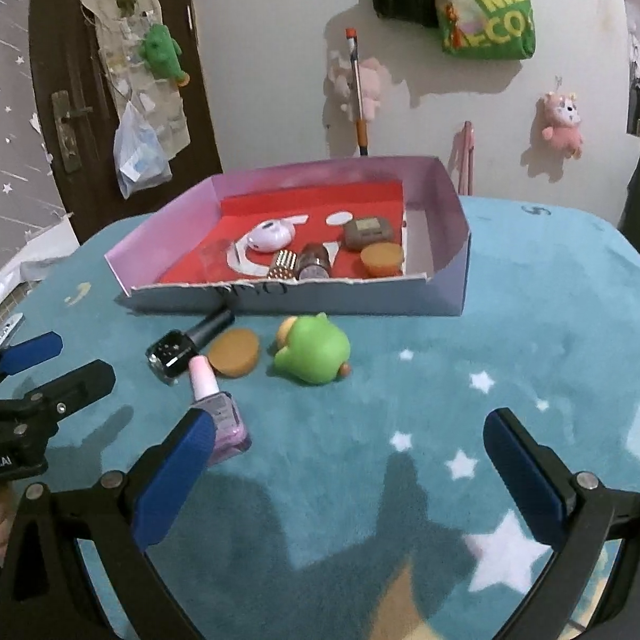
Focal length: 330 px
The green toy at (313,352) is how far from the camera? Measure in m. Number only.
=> 0.186
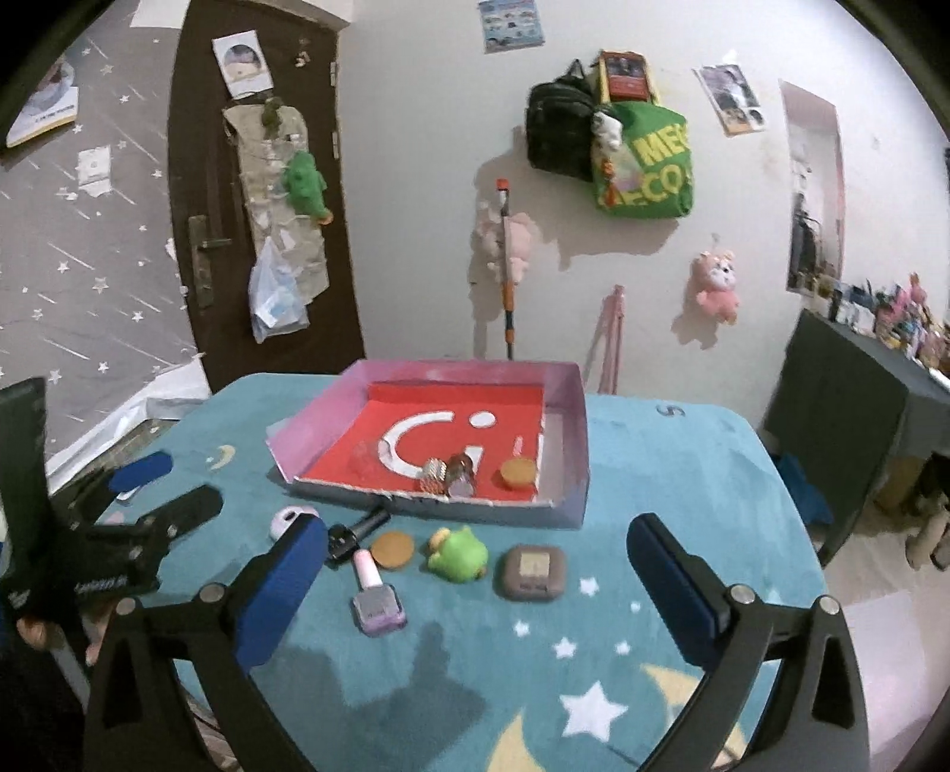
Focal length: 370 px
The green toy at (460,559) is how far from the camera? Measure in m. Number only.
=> 0.257
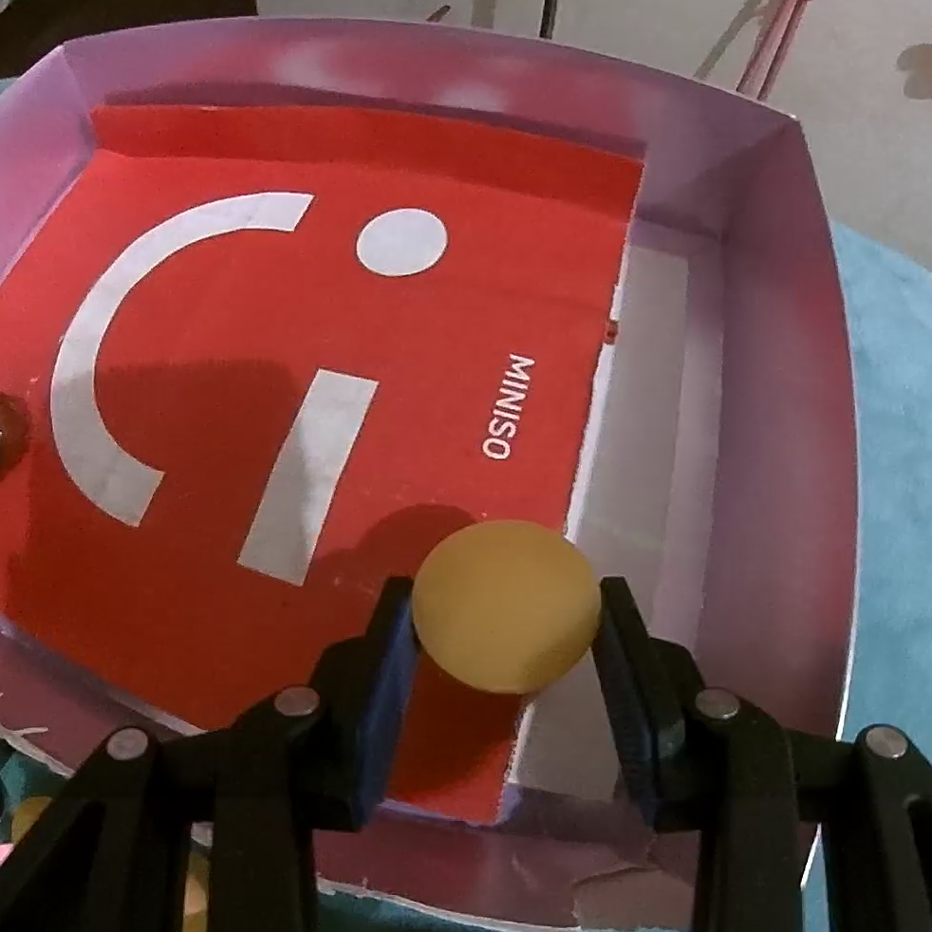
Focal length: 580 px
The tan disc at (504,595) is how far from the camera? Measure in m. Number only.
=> 0.111
